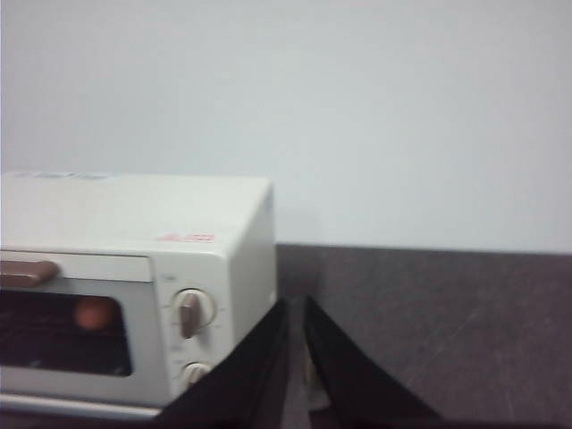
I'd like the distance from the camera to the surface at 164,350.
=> 0.359 m.
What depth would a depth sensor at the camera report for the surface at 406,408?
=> 0.068 m.
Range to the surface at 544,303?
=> 0.602 m.
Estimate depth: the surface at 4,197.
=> 0.448 m.
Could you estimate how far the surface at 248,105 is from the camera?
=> 0.706 m.
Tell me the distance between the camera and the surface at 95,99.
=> 0.731 m.
